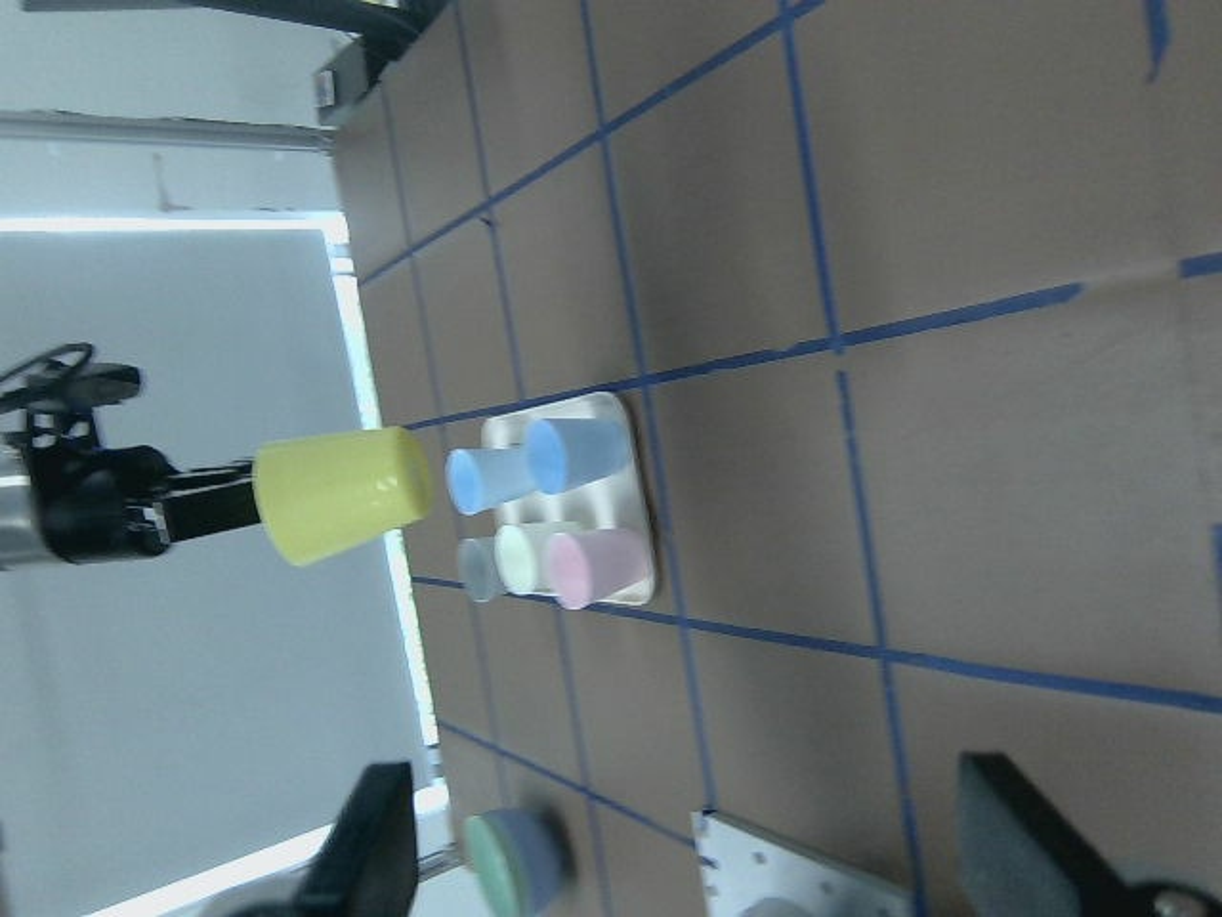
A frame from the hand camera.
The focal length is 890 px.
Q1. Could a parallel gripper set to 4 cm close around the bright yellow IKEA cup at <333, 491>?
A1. no

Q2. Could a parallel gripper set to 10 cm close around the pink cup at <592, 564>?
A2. yes

